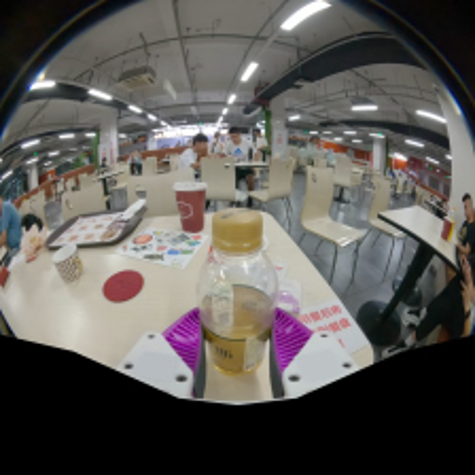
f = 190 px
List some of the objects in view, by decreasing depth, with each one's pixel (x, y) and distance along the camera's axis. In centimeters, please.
beige chair: [149, 168], 346.8 cm
beige chair: [280, 170], 179.2 cm
beige chair: [219, 177], 172.2 cm
beige chair: [382, 187], 136.0 cm
beige chair: [319, 189], 130.7 cm
beige chair: [160, 191], 82.0 cm
colorful printed paper sheet: [102, 227], 49.8 cm
red paper cup: [189, 196], 43.8 cm
colorful printed paper sheet: [168, 249], 41.8 cm
red round coaster: [119, 287], 28.7 cm
colorful printed paper sheet: [331, 317], 24.3 cm

